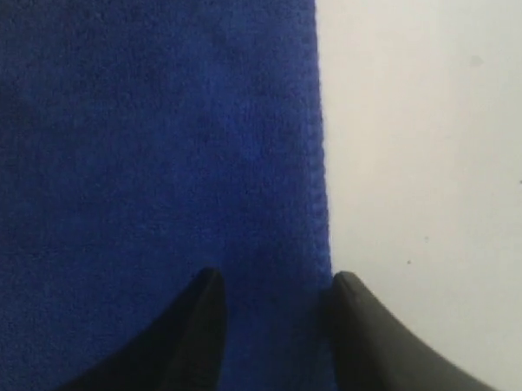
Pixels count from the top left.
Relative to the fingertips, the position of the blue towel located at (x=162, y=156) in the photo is higher.
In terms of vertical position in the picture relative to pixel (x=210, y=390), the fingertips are further up.
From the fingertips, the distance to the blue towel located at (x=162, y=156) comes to 52 millimeters.
